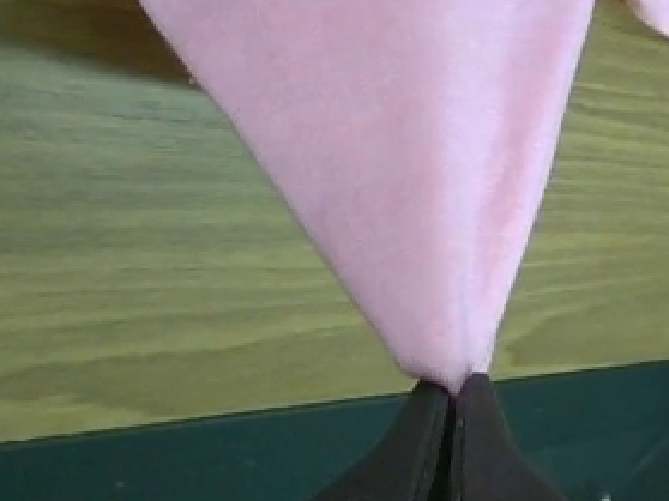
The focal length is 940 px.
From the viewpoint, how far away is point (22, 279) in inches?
9.69

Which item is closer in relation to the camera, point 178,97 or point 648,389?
point 178,97

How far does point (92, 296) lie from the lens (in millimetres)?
258

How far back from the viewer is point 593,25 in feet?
1.000

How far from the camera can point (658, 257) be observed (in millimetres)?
386

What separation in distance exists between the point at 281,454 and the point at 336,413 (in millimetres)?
23

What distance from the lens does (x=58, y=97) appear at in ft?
0.755

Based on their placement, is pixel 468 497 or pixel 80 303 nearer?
pixel 468 497

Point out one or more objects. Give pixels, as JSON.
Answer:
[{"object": "t-shirt", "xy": [416, 51]}]

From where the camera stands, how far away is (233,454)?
1.014 ft

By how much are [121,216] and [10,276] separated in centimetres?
3.0

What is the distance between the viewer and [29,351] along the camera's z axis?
256 mm

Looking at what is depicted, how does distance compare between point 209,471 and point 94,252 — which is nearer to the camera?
point 94,252

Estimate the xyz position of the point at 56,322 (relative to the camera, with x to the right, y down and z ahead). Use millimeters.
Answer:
(-70, 19, 256)

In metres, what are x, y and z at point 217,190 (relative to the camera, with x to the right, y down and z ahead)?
(-0.031, -0.016, 0.262)

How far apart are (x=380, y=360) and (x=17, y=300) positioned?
124mm

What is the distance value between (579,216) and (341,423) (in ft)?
0.382

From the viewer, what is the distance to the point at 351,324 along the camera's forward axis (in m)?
0.310
